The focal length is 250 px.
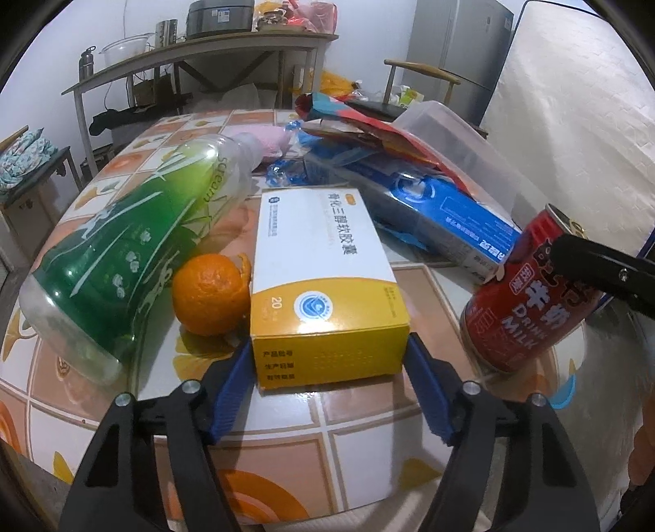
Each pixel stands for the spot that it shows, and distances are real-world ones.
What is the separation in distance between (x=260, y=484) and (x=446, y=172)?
0.25 meters

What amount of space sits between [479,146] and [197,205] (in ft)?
0.81

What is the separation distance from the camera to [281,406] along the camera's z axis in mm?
107

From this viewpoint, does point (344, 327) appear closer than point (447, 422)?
No

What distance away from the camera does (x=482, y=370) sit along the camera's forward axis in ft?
0.42

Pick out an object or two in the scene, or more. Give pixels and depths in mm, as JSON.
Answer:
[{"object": "blue box", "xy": [442, 213], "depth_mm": 172}, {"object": "orange", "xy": [211, 295], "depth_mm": 107}, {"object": "bottle", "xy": [123, 254], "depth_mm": 85}, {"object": "yellow box", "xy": [324, 287], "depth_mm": 118}, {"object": "table", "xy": [360, 426], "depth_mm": 105}]

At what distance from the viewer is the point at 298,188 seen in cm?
17.4

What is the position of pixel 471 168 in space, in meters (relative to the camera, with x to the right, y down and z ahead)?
(0.136, -0.101, 0.195)

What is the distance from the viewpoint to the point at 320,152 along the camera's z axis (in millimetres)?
208

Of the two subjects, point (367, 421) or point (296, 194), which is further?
point (296, 194)

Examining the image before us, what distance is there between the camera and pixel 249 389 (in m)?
0.11

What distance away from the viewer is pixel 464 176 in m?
0.19

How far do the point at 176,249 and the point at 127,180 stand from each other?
22.4 cm

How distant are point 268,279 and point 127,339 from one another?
0.251 feet

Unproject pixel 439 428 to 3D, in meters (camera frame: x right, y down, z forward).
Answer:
(0.038, 0.051, 0.067)

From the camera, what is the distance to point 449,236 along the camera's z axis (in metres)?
0.17

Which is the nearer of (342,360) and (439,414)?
(439,414)

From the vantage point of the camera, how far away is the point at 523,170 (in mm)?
1090
